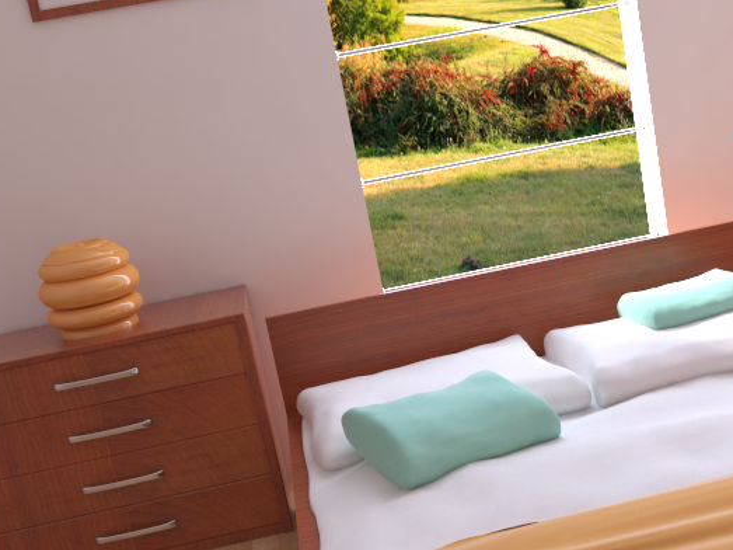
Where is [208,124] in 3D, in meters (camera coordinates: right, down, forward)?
(-0.44, -0.42, 3.59)

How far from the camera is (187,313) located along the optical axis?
3412 millimetres

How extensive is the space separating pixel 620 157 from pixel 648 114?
82.8 inches

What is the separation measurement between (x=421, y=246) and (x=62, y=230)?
2.48m

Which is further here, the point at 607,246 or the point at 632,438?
the point at 607,246

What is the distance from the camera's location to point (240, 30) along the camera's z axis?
355 cm

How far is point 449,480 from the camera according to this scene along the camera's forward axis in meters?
2.61

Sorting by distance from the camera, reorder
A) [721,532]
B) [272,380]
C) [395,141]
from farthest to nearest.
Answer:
1. [395,141]
2. [272,380]
3. [721,532]

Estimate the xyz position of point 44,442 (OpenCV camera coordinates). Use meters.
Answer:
(-0.83, 0.44, 3.29)

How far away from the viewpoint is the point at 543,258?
12.6 ft

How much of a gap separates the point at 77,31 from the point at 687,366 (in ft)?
6.16

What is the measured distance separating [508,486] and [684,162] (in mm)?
1577

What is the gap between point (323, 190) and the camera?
365cm

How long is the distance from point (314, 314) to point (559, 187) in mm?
2655

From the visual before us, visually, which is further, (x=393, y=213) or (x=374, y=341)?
(x=393, y=213)

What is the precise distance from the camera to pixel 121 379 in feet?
10.8

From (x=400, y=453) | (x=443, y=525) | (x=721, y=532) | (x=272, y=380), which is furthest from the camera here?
(x=272, y=380)

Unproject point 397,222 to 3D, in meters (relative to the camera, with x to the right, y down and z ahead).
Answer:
(0.15, -0.24, 5.79)

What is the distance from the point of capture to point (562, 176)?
5.82m

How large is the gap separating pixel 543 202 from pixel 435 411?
127 inches

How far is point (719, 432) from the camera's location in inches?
102

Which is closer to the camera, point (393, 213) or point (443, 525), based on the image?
point (443, 525)

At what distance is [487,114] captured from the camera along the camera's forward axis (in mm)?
5754
